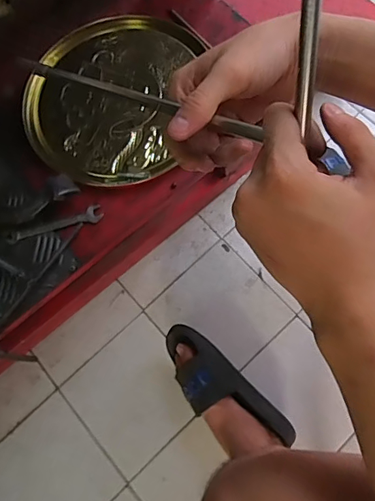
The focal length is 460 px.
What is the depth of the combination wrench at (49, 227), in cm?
56.7
